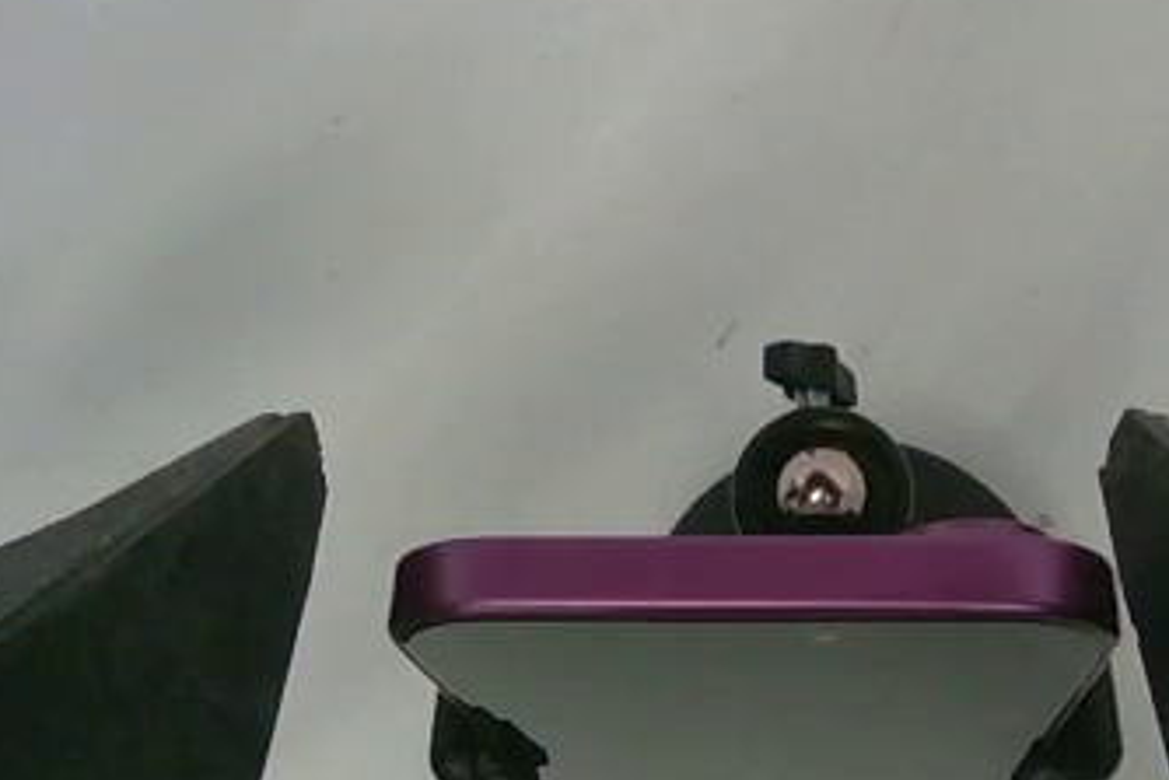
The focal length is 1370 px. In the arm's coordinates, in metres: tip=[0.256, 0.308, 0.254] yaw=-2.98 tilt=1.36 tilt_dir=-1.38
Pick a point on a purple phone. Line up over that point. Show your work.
Purple phone: at (761, 687)
Spot straight below the gripper: (843, 762)
Offset right in the image ≈ 0.004 m
Offset up in the image ≈ -0.024 m (measured in the arm's xy plane; from this camera angle, the point appears above the landing spot)
Image right, in the arm's axes = (cos(yaw), sin(yaw)) = (cos(-2.98), sin(-2.98)) = (-0.987, -0.161)
Image up, in the arm's axes = (-sin(yaw), cos(yaw)) = (0.161, -0.987)
Move = offset right × image right + offset up × image up = 0.004 × (-0.987, -0.161) + (-0.024) × (0.161, -0.987) = (-0.008, 0.023) m
Target = tip + move = (0.256, 0.308) + (-0.008, 0.023) = (0.248, 0.331) m
Distance to move = √((-0.008)² + 0.023²) = 0.024 m
Lined up to begin with (within 0.02 m)? 0.024 ≥ 0.02, so no
